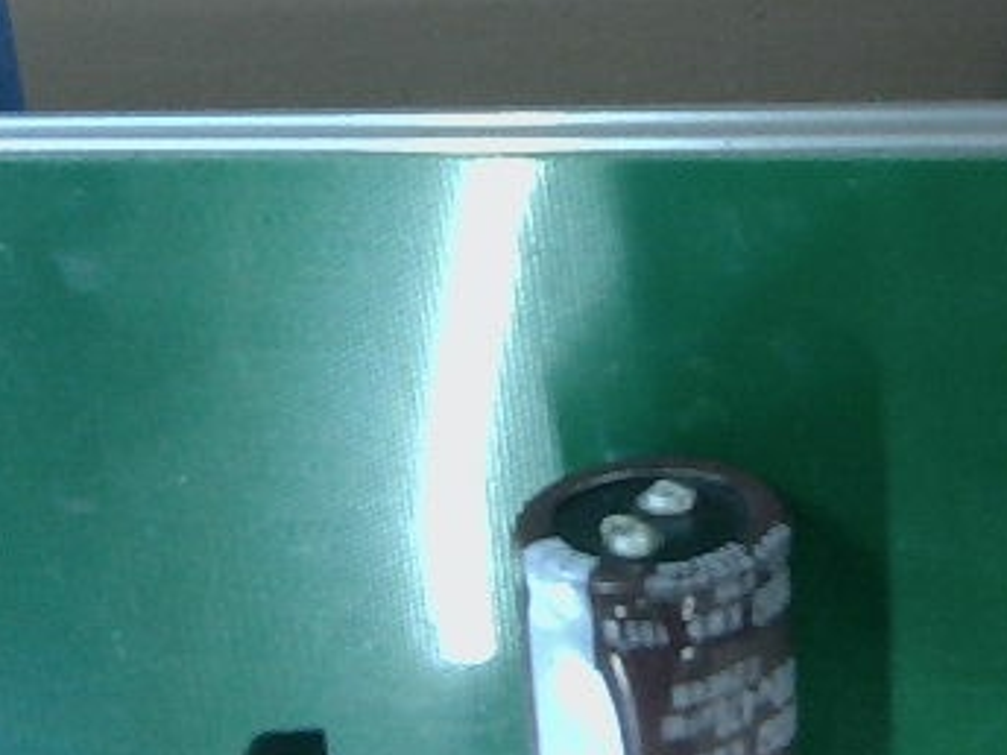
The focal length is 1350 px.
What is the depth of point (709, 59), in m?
0.22
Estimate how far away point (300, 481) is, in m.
0.18
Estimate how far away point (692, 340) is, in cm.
15.8
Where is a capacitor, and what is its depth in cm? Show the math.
Pixel: (657, 560)
Endpoints: (533, 714), (793, 703)
Apparent size = sqrt((793 - 533)^2 + (714 - 703)^2) = 260 px
Real size ≈ 2.9 cm
Distance = focal length * real size / apparent size = 1350 * 2.9 / 260 = 15.1 cm
